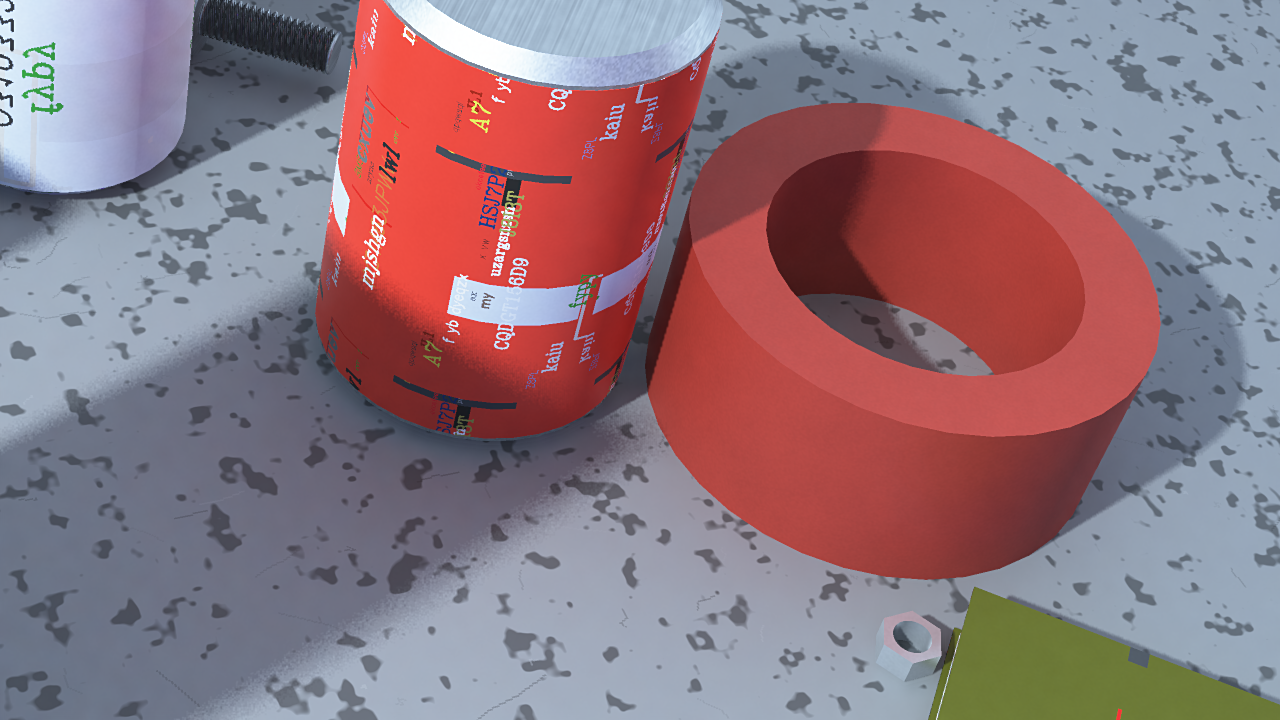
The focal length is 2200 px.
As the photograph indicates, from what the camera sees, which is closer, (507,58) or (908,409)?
(507,58)

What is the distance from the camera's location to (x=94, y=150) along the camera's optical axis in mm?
516

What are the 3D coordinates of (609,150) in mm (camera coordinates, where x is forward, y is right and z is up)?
(442, -6, 42)

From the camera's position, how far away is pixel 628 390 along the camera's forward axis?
1.715 ft

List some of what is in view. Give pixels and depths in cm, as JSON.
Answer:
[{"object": "nut", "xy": [912, 634], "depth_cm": 48.3}]

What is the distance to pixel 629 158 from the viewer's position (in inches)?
17.60

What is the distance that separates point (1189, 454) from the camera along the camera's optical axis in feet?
1.80

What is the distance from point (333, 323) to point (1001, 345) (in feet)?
0.55

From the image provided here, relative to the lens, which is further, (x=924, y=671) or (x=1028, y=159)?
(x=1028, y=159)

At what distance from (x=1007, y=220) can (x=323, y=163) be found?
17.2 centimetres

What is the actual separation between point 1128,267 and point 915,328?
6.3cm

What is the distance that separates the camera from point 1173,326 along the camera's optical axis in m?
0.58

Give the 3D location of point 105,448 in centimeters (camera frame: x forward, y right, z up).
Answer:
(47.7, -11.6, -1.9)

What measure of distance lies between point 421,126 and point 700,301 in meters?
0.08

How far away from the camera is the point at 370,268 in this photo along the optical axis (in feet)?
1.55

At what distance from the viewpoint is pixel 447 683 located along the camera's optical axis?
45.1cm

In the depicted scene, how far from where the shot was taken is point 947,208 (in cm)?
54.1

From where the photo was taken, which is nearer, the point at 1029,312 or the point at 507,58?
the point at 507,58
